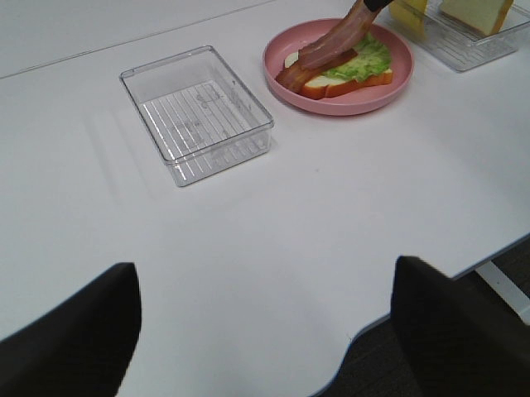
1. To center the gripper on the tray at (207, 123), go left or right?
left
2. How much further along its pointing direction must the tool tip go to reach the level of the tray at (207, 123) (millimetres)? Leave out the unit.
430
